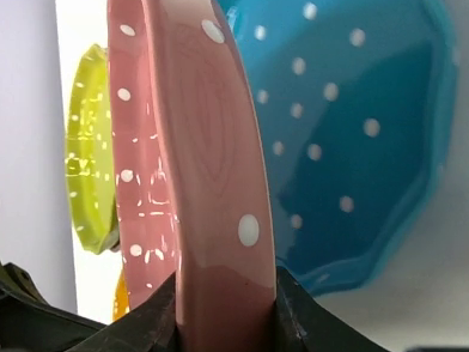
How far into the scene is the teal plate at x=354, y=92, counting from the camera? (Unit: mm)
214 mm, roughly.
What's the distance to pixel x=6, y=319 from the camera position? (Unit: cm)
I'd estimate 24.2 cm.
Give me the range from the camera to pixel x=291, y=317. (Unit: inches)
Estimated at 3.8 in.
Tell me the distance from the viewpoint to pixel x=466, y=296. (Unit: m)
It's roughly 0.177 m from the lens.
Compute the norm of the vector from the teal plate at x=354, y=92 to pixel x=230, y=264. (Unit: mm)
137 mm
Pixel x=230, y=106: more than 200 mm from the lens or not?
No.
